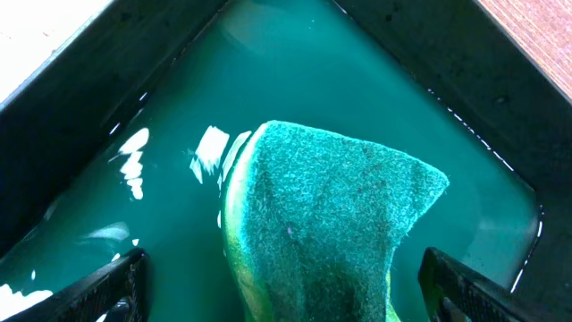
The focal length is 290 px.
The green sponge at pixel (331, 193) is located 1 in from the end effector's fingertips.
